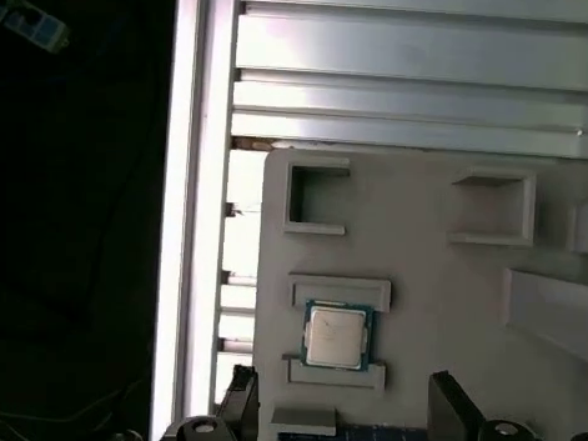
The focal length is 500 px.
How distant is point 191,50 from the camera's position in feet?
0.972

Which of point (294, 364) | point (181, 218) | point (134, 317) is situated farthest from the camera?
point (134, 317)

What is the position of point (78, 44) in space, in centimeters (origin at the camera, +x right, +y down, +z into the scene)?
(-49.5, -40.5, 116.9)

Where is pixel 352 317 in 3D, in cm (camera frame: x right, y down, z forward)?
(3.2, 5.3, 26.8)

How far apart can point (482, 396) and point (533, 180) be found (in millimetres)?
127

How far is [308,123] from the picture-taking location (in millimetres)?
292

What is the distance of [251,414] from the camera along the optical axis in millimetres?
132

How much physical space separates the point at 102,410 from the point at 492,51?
116.6cm

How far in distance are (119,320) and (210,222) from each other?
0.956 metres

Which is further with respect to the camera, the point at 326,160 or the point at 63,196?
the point at 63,196

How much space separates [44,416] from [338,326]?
1.156m

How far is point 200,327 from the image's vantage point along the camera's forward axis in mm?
295

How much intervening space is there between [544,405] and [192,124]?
262 mm

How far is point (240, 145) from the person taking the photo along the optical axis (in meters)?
0.298

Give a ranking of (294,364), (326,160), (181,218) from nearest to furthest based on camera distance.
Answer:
(326,160) → (294,364) → (181,218)

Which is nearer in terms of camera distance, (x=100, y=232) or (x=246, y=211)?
(x=246, y=211)

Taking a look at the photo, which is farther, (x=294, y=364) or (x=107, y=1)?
(x=107, y=1)

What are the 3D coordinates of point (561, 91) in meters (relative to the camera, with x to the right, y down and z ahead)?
(0.157, -0.076, 0.281)

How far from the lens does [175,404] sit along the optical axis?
0.961 ft

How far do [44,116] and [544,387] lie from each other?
1.195 m

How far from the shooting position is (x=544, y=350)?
0.274m

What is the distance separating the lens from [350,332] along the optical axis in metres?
0.268

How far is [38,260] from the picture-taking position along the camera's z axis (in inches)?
46.00
